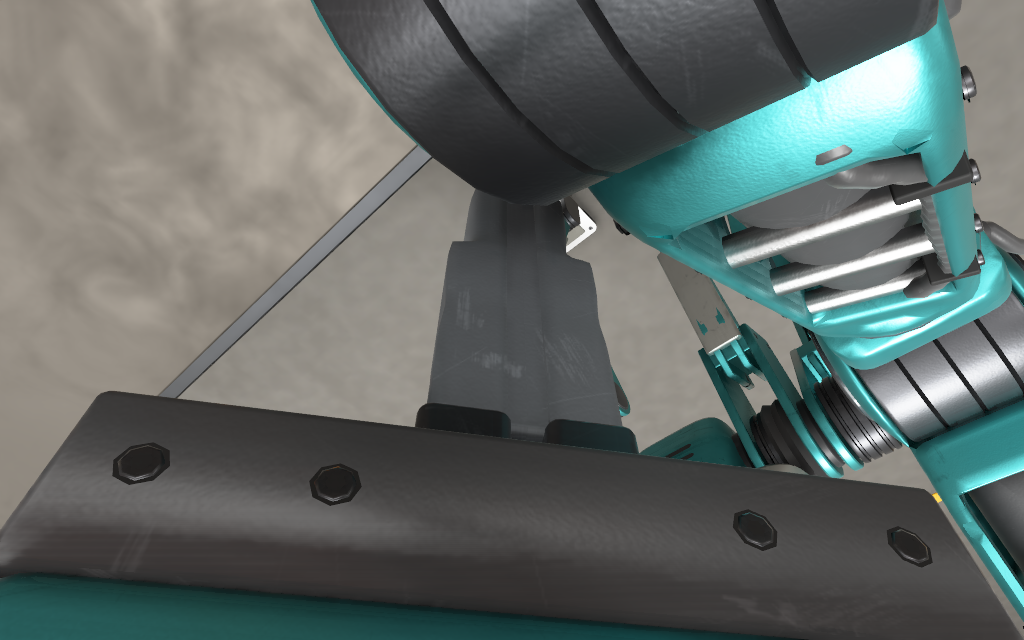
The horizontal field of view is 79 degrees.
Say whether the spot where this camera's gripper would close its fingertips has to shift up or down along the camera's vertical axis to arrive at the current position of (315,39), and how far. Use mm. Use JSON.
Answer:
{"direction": "up", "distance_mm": 117}

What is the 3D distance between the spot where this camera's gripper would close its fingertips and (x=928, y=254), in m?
0.119

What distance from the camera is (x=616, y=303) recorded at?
1465 millimetres

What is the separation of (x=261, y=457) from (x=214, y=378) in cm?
170.0

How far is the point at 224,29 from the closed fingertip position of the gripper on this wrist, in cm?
23.9

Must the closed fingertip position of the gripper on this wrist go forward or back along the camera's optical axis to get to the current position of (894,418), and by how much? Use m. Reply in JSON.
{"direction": "forward", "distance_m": 0.123}

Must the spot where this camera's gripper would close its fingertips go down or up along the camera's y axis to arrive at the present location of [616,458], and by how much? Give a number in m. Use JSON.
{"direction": "down", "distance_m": 0.036}

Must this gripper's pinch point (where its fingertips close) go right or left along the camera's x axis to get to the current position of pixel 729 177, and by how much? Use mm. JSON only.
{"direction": "right", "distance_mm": 36}

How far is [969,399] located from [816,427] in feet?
0.994

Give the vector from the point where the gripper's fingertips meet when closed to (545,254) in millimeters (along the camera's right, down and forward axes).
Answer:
(7, 8, -33)

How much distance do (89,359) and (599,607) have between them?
1.575 ft

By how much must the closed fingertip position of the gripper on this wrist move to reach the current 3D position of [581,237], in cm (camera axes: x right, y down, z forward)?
(14.8, -15.4, 117.6)

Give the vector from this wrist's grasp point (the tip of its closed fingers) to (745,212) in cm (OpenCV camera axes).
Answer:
(5.0, -0.2, -2.1)

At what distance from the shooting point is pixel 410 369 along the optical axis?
158.2cm

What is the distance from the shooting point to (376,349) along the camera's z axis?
5.053 feet

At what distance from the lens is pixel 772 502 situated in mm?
69

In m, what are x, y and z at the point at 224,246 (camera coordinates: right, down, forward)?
(-0.174, -0.044, 0.378)

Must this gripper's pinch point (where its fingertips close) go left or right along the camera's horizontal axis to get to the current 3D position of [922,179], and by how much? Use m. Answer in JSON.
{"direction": "right", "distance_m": 0.069}

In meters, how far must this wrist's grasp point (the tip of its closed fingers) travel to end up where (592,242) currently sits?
1.233

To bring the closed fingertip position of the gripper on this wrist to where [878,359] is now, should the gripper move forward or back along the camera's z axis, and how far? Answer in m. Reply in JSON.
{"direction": "forward", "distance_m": 0.083}
